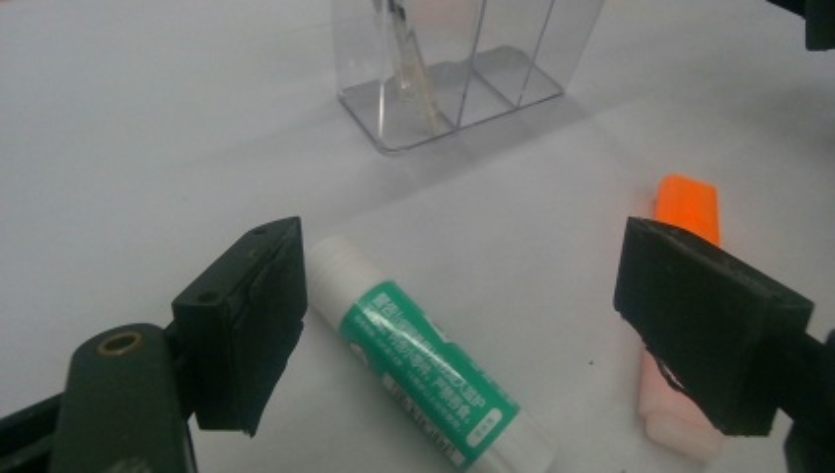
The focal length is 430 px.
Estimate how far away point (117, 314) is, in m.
0.153
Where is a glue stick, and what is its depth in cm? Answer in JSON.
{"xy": [473, 420], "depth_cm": 11.8}
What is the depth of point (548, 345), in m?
0.159
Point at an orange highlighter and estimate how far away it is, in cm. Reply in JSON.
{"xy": [676, 424], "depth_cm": 13.4}
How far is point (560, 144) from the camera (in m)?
0.229
